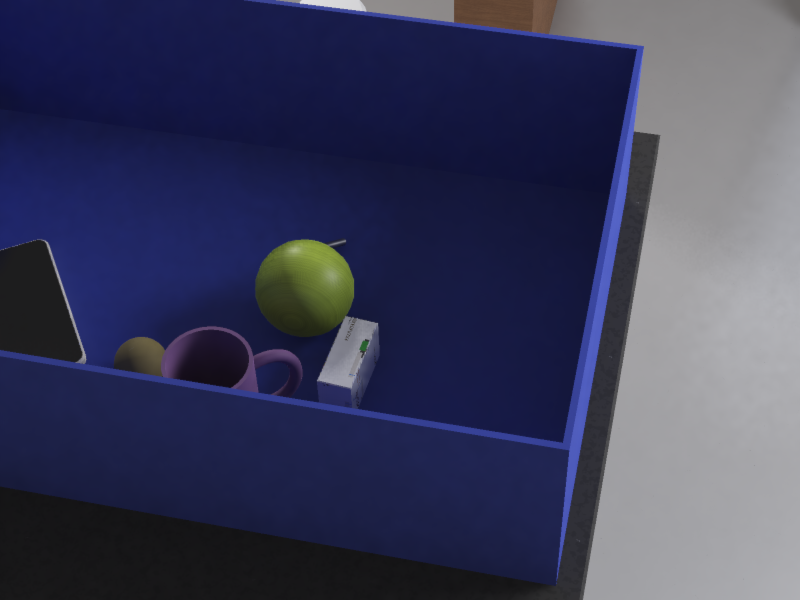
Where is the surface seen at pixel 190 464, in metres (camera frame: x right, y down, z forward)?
(-0.149, 0.117, 1.133)

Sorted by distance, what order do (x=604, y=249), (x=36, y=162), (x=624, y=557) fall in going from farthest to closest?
(x=624, y=557), (x=36, y=162), (x=604, y=249)

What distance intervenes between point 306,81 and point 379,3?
151.1cm

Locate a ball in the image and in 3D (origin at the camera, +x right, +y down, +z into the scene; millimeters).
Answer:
(140, 356), at (-202, 44, 1239)

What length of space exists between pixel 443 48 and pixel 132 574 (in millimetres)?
492

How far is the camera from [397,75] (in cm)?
134.6

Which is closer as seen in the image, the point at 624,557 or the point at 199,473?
the point at 199,473

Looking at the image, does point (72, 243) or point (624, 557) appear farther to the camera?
point (624, 557)

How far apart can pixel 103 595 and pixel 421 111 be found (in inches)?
19.43

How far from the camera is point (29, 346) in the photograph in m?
1.291

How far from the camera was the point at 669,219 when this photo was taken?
97.97 inches

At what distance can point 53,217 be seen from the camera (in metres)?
1.395

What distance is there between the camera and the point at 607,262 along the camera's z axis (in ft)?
3.914

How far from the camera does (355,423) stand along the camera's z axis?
1049 millimetres

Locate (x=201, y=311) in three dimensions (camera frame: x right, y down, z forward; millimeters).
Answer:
(-165, 10, 1321)

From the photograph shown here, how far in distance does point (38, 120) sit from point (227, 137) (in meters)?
0.181

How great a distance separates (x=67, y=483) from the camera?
1.191m

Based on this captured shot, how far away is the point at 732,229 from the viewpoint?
247.2 centimetres
